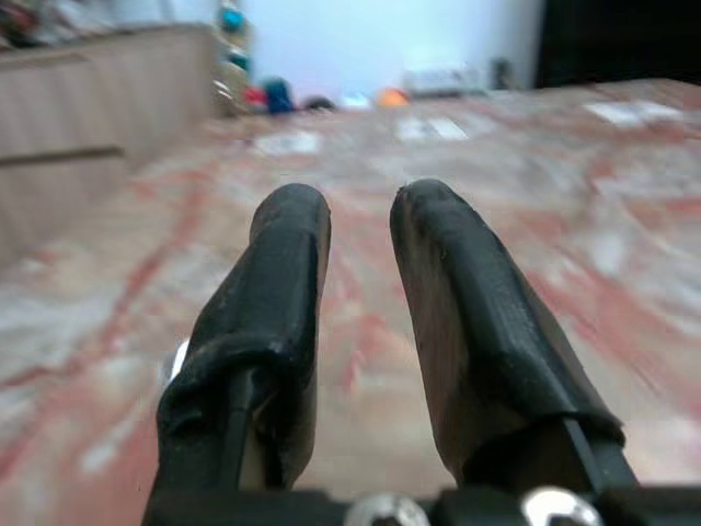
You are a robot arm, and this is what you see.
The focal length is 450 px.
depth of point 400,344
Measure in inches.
The camera is 10.2 in from point 400,344.

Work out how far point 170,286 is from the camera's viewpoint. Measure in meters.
Roughly 0.344 m from the viewpoint.

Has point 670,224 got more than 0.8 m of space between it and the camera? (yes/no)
no

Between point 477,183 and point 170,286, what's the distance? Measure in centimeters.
They're about 30.9 cm apart.

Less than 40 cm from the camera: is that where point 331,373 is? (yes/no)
yes

